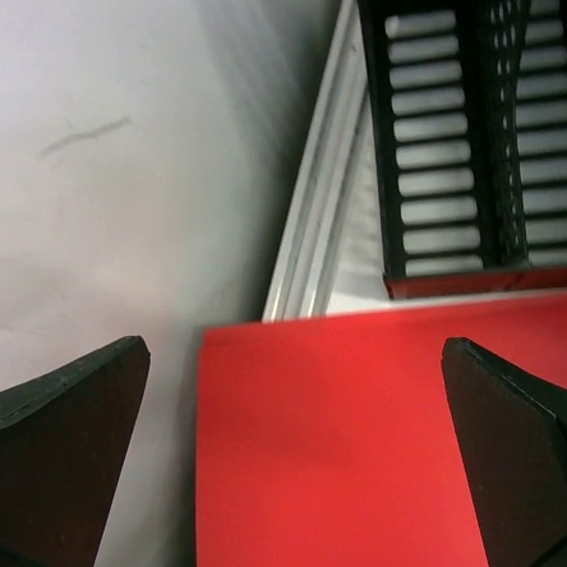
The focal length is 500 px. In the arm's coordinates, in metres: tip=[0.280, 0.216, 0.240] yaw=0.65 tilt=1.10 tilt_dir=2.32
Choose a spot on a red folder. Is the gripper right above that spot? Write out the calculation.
Red folder: pixel (332, 485)
Where the gripper would land: (366, 377)
Error right in the image ≈ -0.027 m
Error up in the image ≈ -0.080 m
Image right, in the arm's axes = (cos(yaw), sin(yaw)) = (cos(0.65), sin(0.65)) = (0.796, 0.605)
Image up, in the arm's axes = (-sin(yaw), cos(yaw)) = (-0.605, 0.796)
Move = error right × image right + error up × image up = -0.027 × (0.796, 0.605) + (-0.080) × (-0.605, 0.796) = (0.027, -0.080) m
New position = tip + move = (0.280, 0.216) + (0.027, -0.080) = (0.307, 0.136) m
Distance to move = √(0.027² + (-0.080)²) = 0.084 m
Lined up (within 0.02 m)? 0.084 ≥ 0.02, so no
